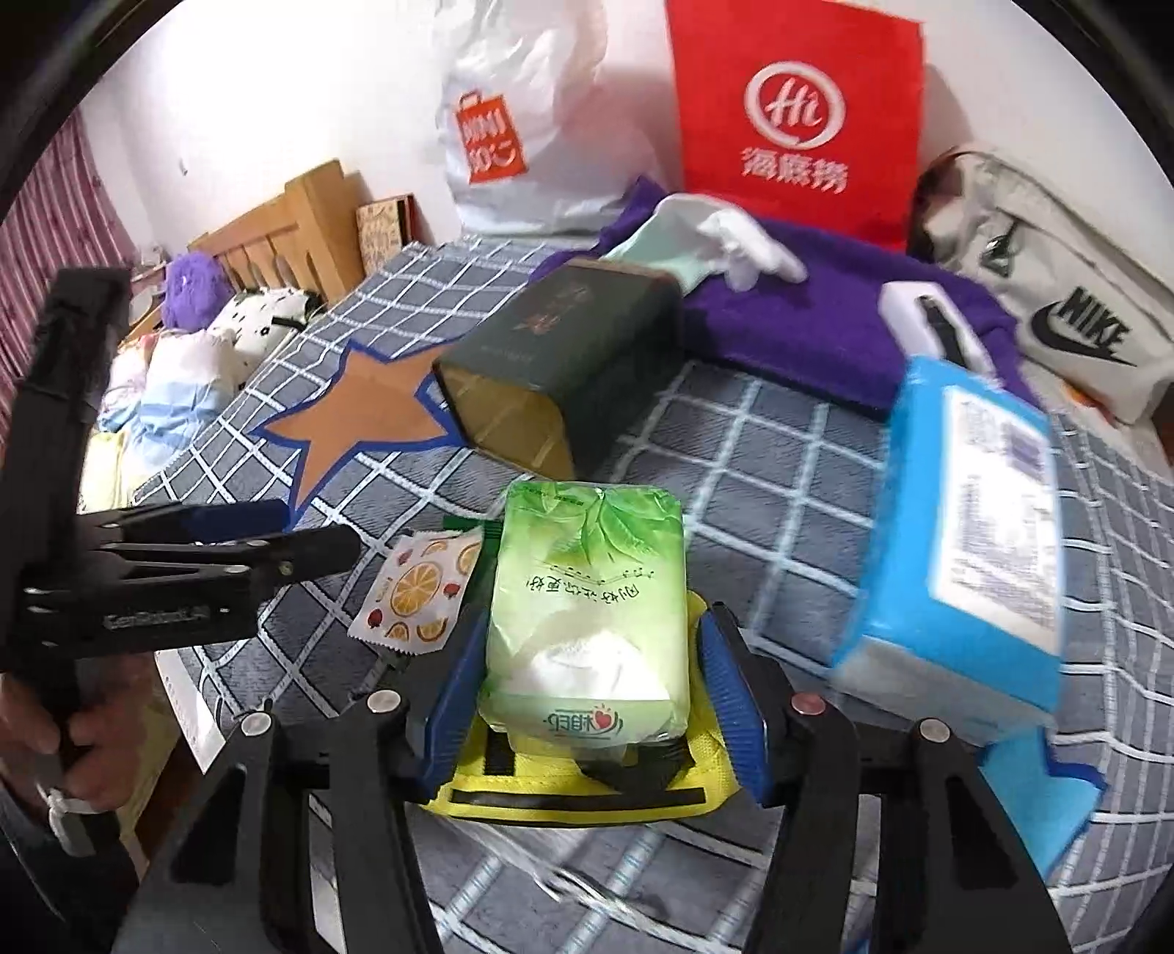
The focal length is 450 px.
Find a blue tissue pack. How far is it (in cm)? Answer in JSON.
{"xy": [955, 624], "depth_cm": 10.2}
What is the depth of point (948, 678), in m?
0.098
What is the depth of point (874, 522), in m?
0.187
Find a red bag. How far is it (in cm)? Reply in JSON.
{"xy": [797, 164], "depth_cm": 29.0}
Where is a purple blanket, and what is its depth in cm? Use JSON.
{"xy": [808, 349], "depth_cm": 21.8}
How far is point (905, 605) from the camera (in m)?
0.110
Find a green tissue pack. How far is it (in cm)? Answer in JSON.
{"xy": [588, 621], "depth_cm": 10.1}
